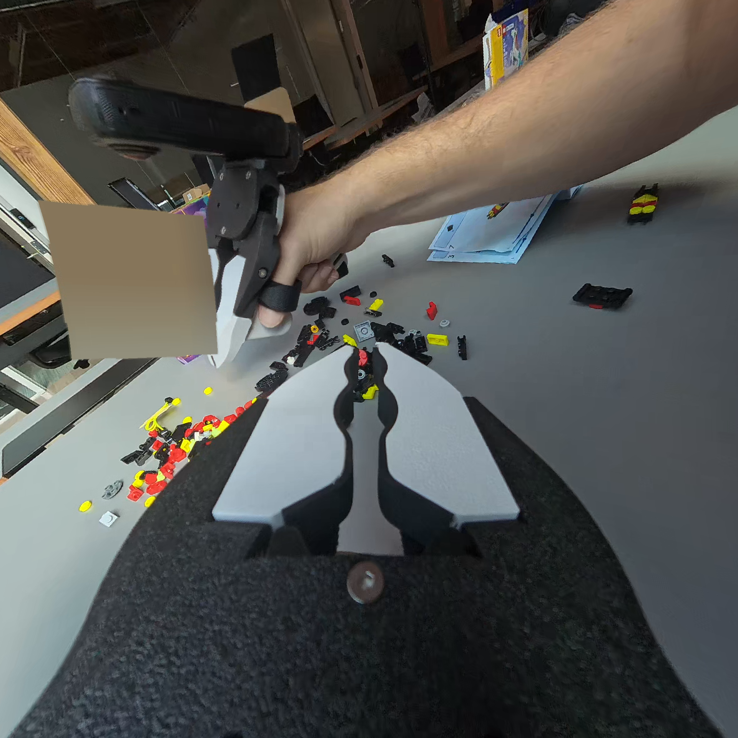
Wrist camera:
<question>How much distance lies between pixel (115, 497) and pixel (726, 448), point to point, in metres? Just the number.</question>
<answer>0.392</answer>
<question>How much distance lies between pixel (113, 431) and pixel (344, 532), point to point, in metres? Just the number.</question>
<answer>0.319</answer>
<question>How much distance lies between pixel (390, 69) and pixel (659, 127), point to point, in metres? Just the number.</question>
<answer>6.554</answer>
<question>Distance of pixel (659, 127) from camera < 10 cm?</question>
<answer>No.</answer>
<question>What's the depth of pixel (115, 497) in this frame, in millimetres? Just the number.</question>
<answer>259</answer>
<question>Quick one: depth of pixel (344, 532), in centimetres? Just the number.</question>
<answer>16.7</answer>
